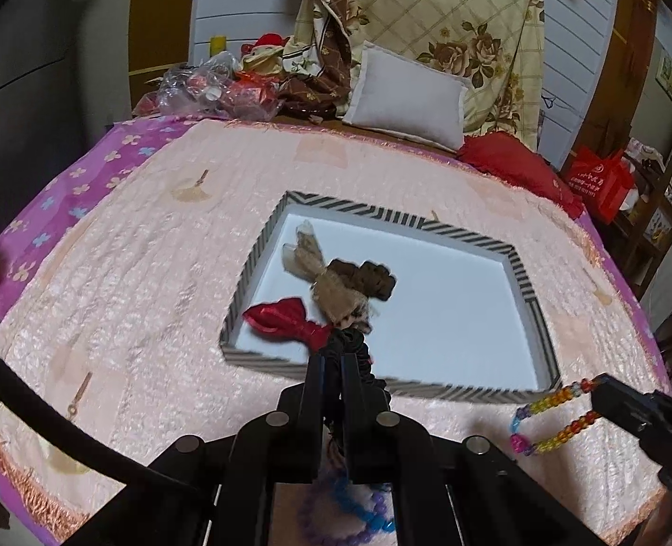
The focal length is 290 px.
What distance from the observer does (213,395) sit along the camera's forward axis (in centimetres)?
20.5

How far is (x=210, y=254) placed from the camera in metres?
0.312

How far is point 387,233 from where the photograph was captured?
381 mm

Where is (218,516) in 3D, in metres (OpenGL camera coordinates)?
(-0.024, -0.049, -0.040)

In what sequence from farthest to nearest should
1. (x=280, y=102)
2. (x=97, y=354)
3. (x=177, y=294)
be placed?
(x=280, y=102) > (x=177, y=294) > (x=97, y=354)

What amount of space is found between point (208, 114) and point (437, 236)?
704 mm

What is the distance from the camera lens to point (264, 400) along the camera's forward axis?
21.1 cm

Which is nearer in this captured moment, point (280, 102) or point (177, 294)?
point (177, 294)

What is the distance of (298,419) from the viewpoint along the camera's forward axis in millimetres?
79

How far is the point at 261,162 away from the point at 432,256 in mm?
338

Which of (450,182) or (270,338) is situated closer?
(270,338)

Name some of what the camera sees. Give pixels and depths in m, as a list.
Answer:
- white pillow [404,100]: 0.812 m
- striped tray [427,229]: 0.370 m
- red bow [286,321]: 0.239 m
- tan bow [329,281]: 0.259 m
- brown scrunchie [374,278]: 0.289 m

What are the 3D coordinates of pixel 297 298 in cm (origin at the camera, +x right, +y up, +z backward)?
(-3.6, -2.4, -26.9)

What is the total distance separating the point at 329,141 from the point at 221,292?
45.5 cm

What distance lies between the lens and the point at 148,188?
1.276 ft

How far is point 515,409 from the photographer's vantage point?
0.230 metres

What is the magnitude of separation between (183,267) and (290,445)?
28.0 centimetres

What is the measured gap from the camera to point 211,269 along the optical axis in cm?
29.7
